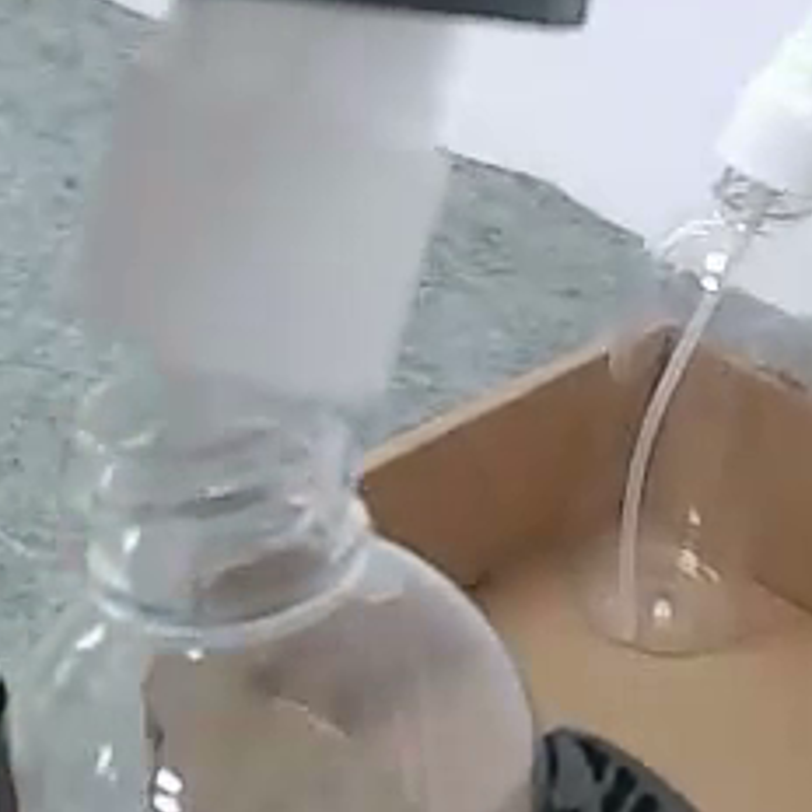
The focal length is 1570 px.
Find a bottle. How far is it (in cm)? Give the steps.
Position in the image: (747, 281)
Opposite edges: (646, 647), (809, 13)
Size in pixels = √((809 - 646)² + (647 - 13)²) = 655 px
Actual size ≈ 13.1 cm
Distance = focal length × actual size / size in pixels = 1570 × 13.1 / 655 = 31.4 cm
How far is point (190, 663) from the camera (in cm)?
10.8
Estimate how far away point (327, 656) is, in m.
0.11
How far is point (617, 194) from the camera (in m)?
0.57
